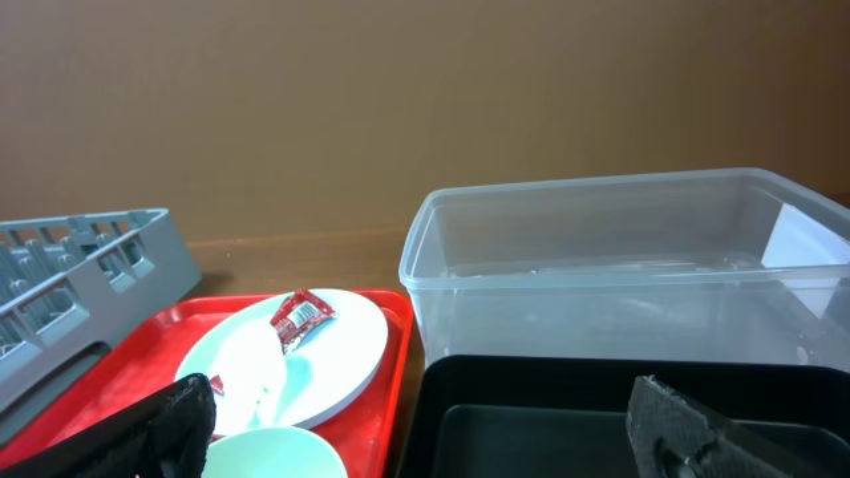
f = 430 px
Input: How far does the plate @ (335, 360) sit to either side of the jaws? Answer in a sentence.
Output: Taken left-right from the claw, the plate @ (335, 360) is located 3.0 inches left.
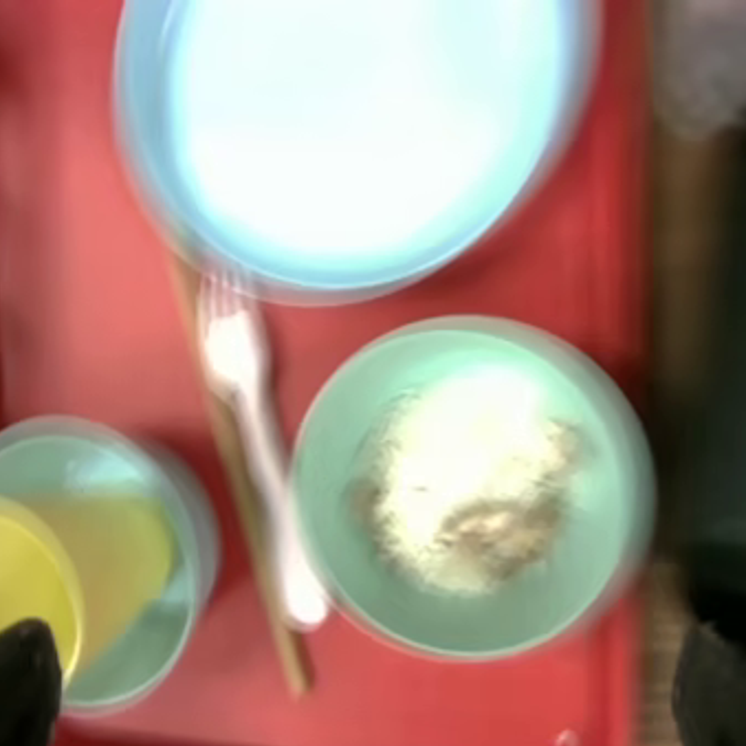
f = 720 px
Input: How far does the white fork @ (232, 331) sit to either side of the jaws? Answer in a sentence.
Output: Taken left-right from the claw, the white fork @ (232, 331) is located 2.3 inches left.
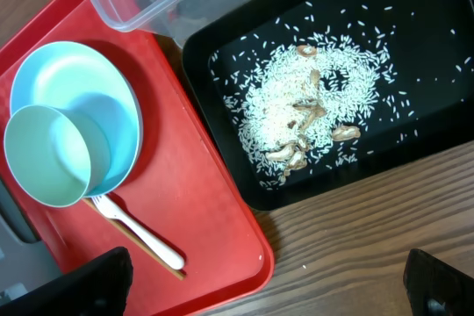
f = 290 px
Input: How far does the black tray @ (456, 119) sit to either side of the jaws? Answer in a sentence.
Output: Taken left-right from the claw, the black tray @ (456, 119) is located 7.0 inches right.
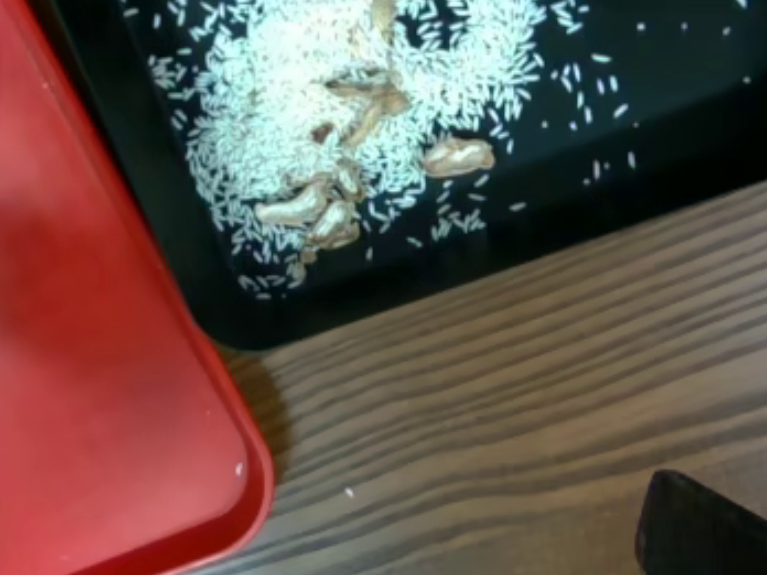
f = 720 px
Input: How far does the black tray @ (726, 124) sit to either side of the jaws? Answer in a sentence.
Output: Taken left-right from the claw, the black tray @ (726, 124) is located 6.4 inches right.
